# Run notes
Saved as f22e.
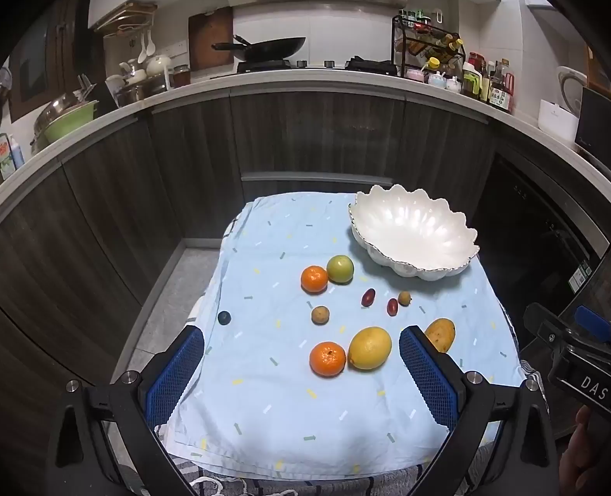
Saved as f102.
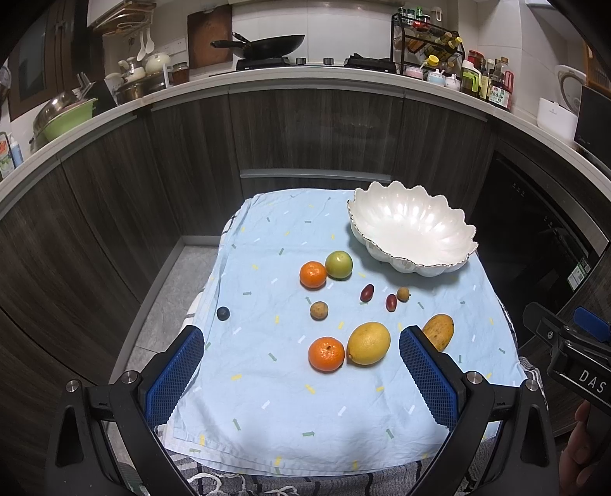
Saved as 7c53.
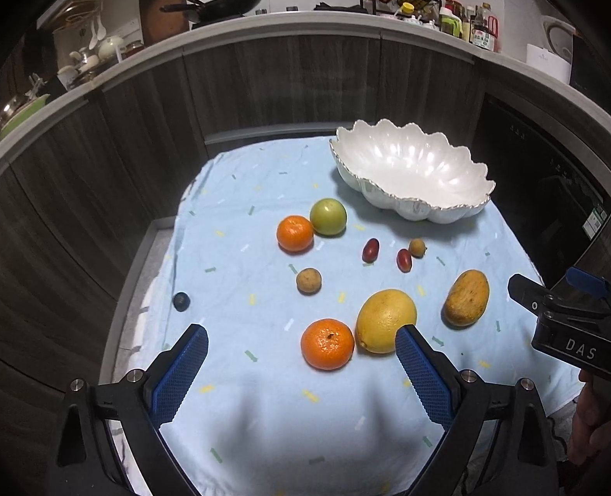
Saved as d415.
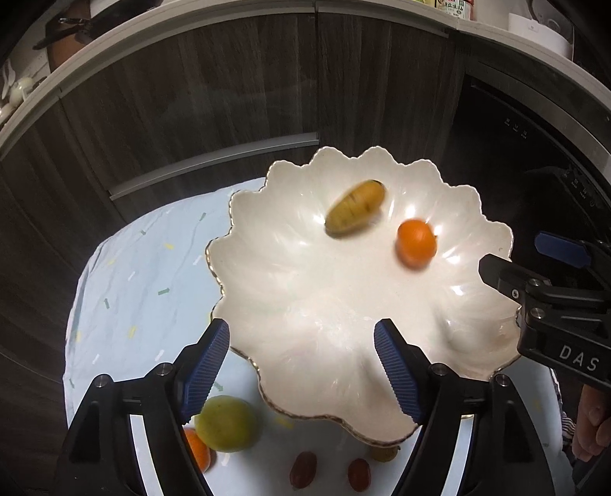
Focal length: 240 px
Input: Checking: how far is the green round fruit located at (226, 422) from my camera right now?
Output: 120 millimeters.
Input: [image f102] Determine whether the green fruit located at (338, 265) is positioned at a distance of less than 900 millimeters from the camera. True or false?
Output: True.
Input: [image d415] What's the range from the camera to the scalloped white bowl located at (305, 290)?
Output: 219 millimeters.
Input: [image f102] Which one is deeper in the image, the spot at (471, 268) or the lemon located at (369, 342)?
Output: The spot at (471, 268).
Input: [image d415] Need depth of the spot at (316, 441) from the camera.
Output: 140 millimeters.
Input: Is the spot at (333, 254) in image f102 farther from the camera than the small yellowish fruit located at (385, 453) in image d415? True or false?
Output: True.
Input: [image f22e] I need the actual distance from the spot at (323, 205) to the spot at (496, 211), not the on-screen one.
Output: 679 millimeters.
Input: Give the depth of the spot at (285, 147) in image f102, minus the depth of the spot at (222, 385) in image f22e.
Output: 528 millimeters.
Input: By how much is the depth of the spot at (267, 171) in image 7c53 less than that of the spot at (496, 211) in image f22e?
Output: 261 millimeters.
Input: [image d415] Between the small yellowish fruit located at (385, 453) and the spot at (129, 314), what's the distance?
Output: 281 millimeters.
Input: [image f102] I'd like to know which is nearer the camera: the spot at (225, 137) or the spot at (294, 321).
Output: The spot at (294, 321).
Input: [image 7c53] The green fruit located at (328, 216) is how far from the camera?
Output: 287 millimeters.
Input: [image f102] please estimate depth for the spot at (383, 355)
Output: 273 millimeters.
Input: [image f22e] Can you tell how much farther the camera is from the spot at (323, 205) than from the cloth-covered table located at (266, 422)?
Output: 358 millimeters.
